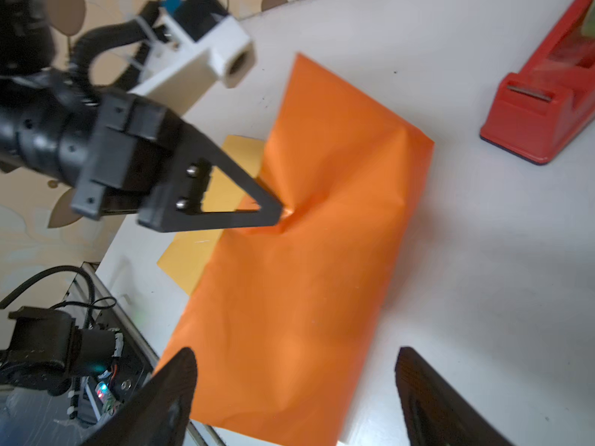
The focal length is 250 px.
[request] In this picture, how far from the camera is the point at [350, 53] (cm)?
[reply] 39.7 cm
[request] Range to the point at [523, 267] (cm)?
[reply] 20.2 cm
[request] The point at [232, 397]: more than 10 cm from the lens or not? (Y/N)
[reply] Y
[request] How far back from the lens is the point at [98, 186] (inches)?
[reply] 5.0 in
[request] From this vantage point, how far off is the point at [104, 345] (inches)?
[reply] 15.5 in
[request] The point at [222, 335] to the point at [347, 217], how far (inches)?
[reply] 4.6 in
